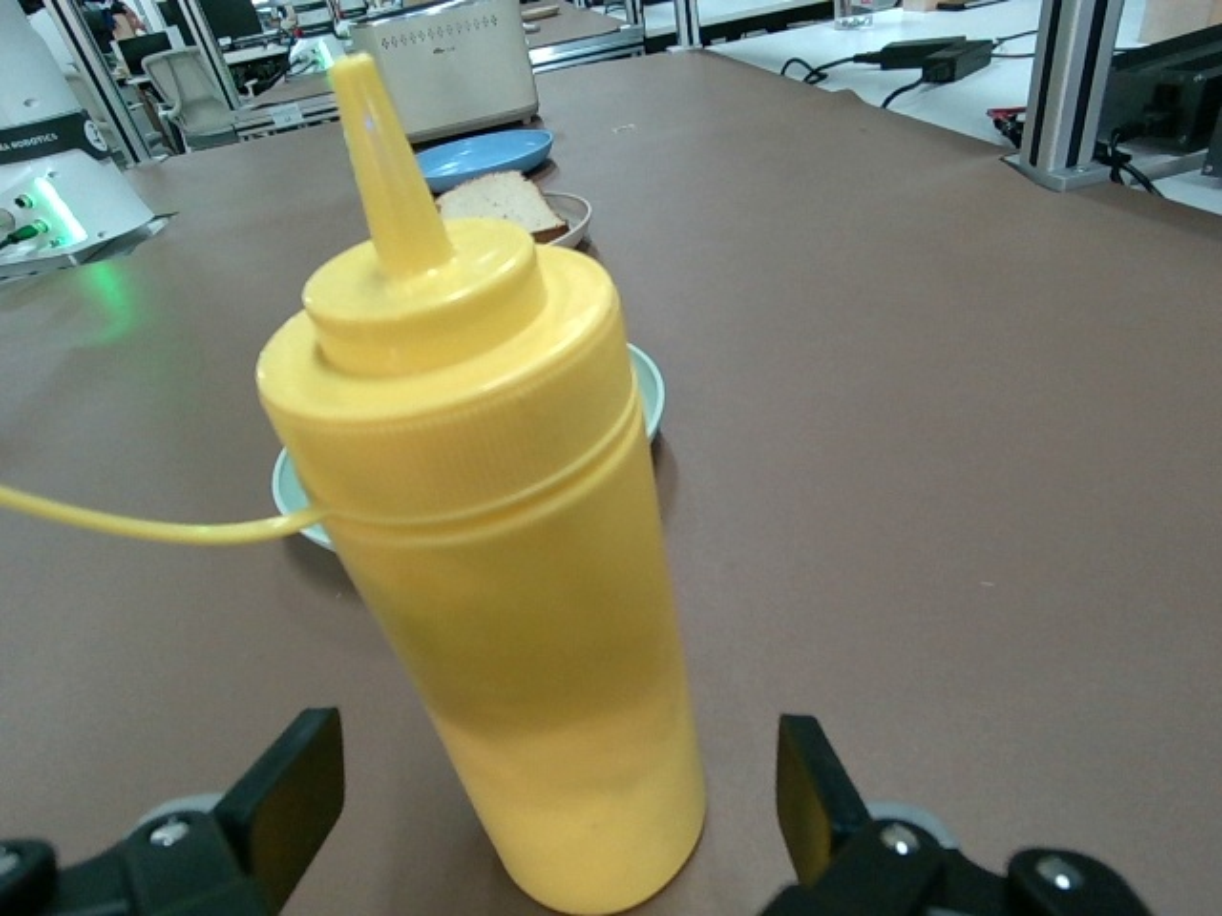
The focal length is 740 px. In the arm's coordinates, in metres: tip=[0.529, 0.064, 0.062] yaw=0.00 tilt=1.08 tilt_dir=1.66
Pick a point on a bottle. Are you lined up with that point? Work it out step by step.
Bottle: pixel (451, 401)
Going straight down, the gripper lands at: (567, 730)
Offset right in the picture ≈ 0.004 m
Offset up in the picture ≈ -0.012 m (as if seen from straight overhead; perspective puts the point's pixel above the landing spot)
Picture right, in the arm's axes = (cos(yaw), sin(yaw)) = (cos(0.00), sin(0.00)) = (1.000, 0.000)
Picture up, in the arm's axes = (-sin(yaw), cos(yaw)) = (0.000, 1.000)
Move = offset right · picture right + offset up · picture up = 0.004 · (1.000, 0.000) + (-0.012) · (0.000, 1.000) = (0.004, -0.012) m
New position = tip + move = (0.529, 0.064) + (0.004, -0.012) = (0.533, 0.052) m
Distance to move = √(0.004² + (-0.012)²) = 0.013 m
Lined up (within 0.02 m)? 0.013 < 0.02, so yes
